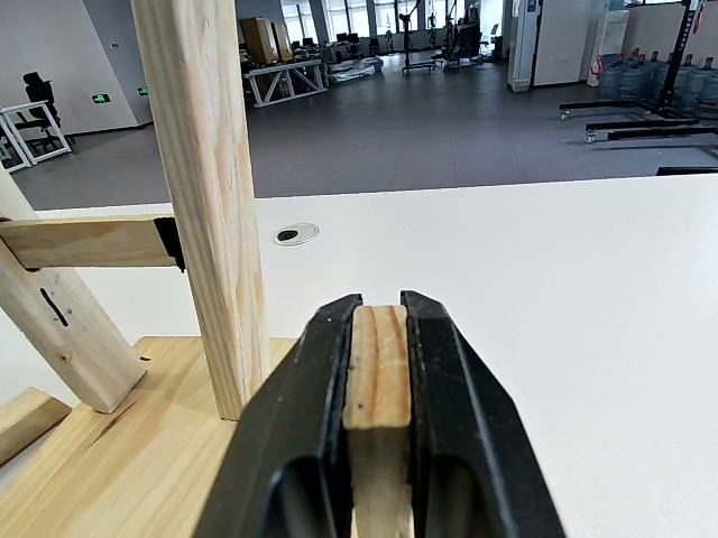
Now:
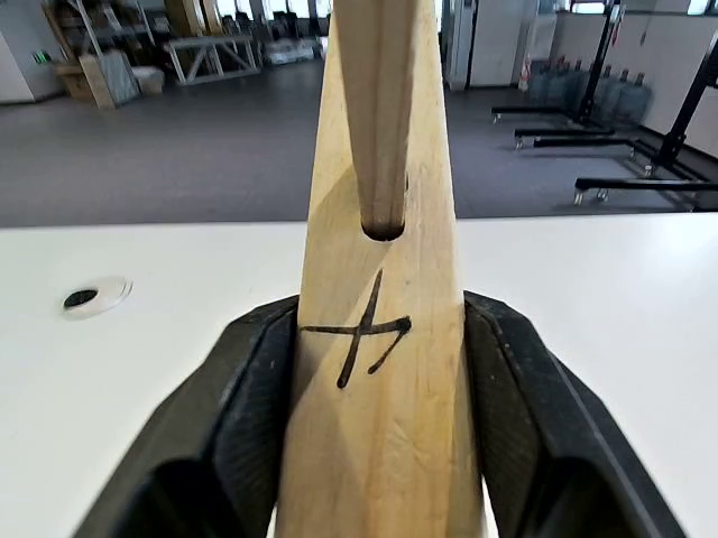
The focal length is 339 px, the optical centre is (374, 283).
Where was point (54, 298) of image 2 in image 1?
[266, 238]
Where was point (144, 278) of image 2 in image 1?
[323, 225]
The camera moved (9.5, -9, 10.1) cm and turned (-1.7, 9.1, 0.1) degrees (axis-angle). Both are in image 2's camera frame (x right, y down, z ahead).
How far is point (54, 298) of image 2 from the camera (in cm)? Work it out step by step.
In image 1: (266, 238)
Lens distortion: small
With the camera's turn undone = (266, 238) rotated by (1.7, -9.1, -0.1) degrees = (202, 225)
Parallax in x = 202 - 54 = 148 px
Pixels from centre = 202 - 374 = -172 px
Depth = (focal length · move right - pixels from centre · move ahead) / parallax = (339 · 9.5 - (-172) · 10.1) / 148 = (3220.5 - (-1737.2)) / 148 = 4957.7 / 148 = 33.5 cm
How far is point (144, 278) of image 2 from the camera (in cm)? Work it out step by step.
In image 1: (323, 225)
Lens distortion: small
With the camera's turn undone = (323, 225) rotated by (1.7, -9.1, -0.1) degrees = (266, 212)
Parallax in x = 266 - 144 = 122 px
Pixels from centre = 266 - 374 = -108 px
Depth = (focal length · move right - pixels from centre · move ahead) / parallax = (339 · 9.5 - (-108) · 10.1) / 122 = (3220.5 - (-1090.8)) / 122 = 4311.3 / 122 = 35.3 cm
